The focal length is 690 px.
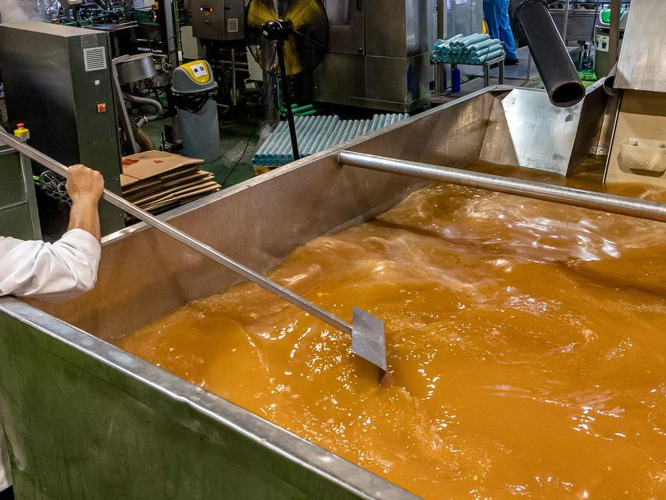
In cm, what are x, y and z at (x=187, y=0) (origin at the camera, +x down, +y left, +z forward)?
(-258, 151, 669)

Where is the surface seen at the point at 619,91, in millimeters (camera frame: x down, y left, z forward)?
(-519, -915, 2185)

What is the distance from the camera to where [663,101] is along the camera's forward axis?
2124mm

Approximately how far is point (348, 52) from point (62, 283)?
5.56m

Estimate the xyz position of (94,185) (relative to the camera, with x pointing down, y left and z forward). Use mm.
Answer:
(-145, 518, 1455)

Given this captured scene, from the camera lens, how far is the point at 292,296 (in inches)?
61.5

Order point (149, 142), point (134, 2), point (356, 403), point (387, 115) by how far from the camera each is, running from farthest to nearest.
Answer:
1. point (134, 2)
2. point (387, 115)
3. point (149, 142)
4. point (356, 403)

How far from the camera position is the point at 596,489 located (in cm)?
125

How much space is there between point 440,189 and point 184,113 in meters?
3.16

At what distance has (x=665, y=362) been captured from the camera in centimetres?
156

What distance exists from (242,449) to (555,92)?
1.49 m

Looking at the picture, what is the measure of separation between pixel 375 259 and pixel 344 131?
12.8 feet

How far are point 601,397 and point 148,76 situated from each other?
12.3 feet

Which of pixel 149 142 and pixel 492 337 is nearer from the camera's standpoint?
pixel 492 337

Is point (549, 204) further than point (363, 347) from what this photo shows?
Yes

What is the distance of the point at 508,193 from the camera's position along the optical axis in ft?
7.06

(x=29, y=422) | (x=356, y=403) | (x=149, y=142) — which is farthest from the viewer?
(x=149, y=142)

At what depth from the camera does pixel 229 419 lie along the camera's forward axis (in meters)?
0.85

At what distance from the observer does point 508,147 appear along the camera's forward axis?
263cm

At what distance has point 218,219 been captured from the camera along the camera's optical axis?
1748 mm

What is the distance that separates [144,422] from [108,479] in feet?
0.69

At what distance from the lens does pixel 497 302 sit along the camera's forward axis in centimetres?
179
